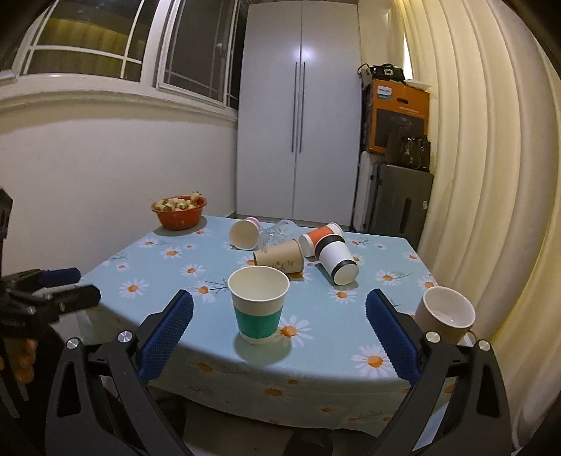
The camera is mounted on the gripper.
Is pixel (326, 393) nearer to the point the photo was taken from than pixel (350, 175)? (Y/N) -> Y
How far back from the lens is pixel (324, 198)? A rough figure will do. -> roughly 1.8 m
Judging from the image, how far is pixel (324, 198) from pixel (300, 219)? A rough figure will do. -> roughly 0.3 m
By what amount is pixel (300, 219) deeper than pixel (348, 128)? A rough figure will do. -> roughly 0.4 m
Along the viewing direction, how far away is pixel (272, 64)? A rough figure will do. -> roughly 1.4 m
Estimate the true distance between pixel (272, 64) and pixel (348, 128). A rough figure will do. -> roughly 0.8 m
